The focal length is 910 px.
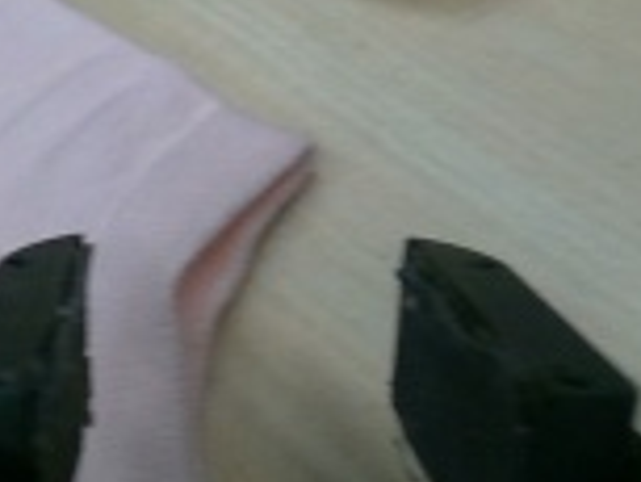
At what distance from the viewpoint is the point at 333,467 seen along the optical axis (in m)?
0.126

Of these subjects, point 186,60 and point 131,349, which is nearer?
point 131,349

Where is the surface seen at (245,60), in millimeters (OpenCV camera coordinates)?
(-13, -30, 152)

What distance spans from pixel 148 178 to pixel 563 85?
6.5 centimetres

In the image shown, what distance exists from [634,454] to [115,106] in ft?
0.331

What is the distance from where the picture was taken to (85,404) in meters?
0.091

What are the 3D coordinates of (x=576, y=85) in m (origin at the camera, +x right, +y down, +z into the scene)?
(0.038, -0.023, 0.147)

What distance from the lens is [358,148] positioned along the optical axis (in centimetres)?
14.5

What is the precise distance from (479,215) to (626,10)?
0.136ft

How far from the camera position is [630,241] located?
136mm

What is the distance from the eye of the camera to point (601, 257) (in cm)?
13.6

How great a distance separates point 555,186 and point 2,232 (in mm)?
84

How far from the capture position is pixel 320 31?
6.04 inches

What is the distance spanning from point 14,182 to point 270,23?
51mm

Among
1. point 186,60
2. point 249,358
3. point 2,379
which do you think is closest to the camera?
point 2,379

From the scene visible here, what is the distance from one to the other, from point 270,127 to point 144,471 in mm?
57

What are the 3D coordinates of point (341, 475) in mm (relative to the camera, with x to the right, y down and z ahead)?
(2, 32, 125)

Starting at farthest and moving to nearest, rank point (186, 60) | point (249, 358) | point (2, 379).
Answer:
point (186, 60) > point (249, 358) > point (2, 379)

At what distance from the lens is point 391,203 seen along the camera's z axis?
0.462ft

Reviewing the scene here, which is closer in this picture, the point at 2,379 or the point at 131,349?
the point at 2,379

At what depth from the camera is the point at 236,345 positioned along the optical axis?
0.133m

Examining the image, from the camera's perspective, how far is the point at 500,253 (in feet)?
0.448
